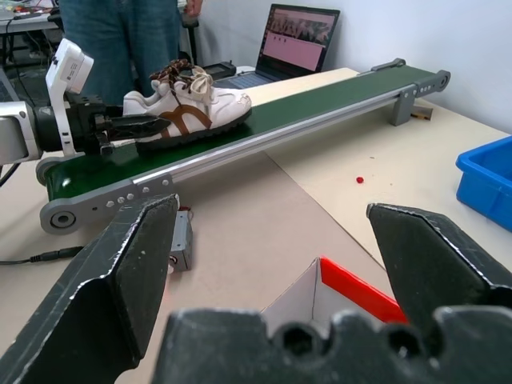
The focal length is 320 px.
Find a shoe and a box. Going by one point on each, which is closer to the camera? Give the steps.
Shoe: pixel (200, 110), depth ≈ 39.3 cm
Box: pixel (326, 291), depth ≈ 23.5 cm
Depths: 23.5 < 39.3
Answer: box
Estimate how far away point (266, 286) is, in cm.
31.2
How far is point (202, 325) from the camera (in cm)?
4.7
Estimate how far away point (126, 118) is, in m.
0.36
